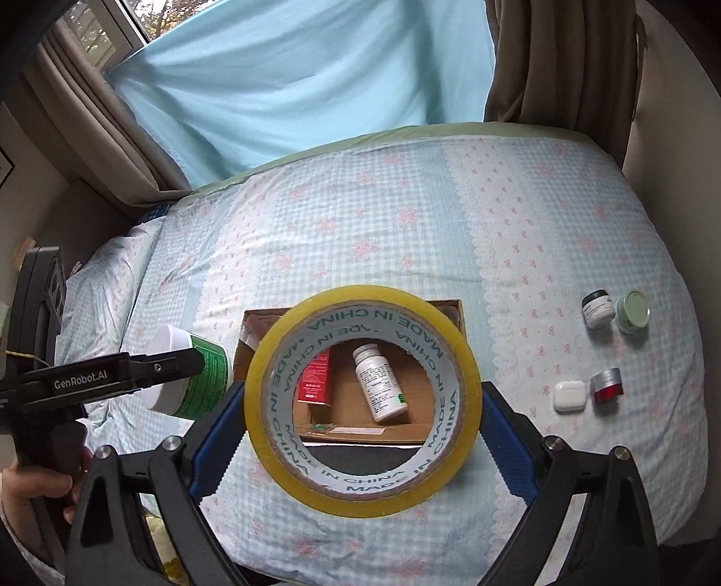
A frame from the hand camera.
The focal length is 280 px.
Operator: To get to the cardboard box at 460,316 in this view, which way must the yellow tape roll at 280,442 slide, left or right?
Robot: right
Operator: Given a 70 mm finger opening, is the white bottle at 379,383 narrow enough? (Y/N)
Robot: Y
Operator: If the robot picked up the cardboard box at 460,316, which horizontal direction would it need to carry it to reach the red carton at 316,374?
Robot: left
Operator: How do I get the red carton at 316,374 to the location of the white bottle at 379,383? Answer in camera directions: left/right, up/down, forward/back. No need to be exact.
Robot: right: 90 mm / down: 3 mm / back: 34 mm
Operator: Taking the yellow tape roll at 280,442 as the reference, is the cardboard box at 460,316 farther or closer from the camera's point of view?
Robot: farther
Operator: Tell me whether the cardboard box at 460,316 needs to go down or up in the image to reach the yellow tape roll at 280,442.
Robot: down
